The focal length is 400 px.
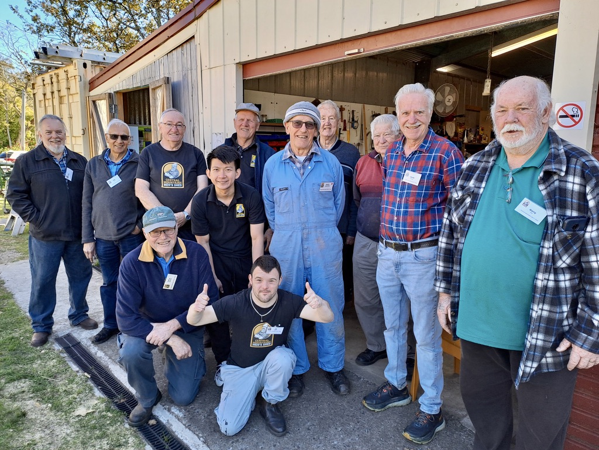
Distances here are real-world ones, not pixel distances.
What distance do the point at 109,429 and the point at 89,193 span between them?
194 cm

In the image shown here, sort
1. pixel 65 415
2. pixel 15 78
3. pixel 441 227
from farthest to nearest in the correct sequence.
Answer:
pixel 15 78 → pixel 65 415 → pixel 441 227

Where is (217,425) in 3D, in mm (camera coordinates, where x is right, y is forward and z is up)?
(-501, 2465, -1221)

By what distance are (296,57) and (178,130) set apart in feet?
4.73

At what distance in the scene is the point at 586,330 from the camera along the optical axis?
147 centimetres

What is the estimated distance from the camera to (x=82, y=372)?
120 inches

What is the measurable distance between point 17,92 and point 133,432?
29.7 meters

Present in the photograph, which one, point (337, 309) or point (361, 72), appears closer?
point (337, 309)

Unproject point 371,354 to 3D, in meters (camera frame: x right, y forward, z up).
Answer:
(0.56, 3.19, -1.02)

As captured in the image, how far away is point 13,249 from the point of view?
6801 millimetres

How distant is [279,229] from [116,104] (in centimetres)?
604

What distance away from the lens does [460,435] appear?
2.33 meters

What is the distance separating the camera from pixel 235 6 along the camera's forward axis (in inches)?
175

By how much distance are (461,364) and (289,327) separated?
1.09 metres

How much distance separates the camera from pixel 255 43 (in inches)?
167

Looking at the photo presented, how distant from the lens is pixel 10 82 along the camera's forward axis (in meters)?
23.8

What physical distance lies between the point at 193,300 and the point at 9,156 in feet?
63.7

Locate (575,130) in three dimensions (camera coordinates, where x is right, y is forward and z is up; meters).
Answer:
(1.43, 2.10, 0.49)

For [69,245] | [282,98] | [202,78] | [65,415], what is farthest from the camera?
[282,98]

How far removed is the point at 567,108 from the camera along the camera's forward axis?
2.12 m

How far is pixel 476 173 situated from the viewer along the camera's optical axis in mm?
1774

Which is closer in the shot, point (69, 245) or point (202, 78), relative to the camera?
point (69, 245)

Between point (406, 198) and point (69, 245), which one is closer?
point (406, 198)
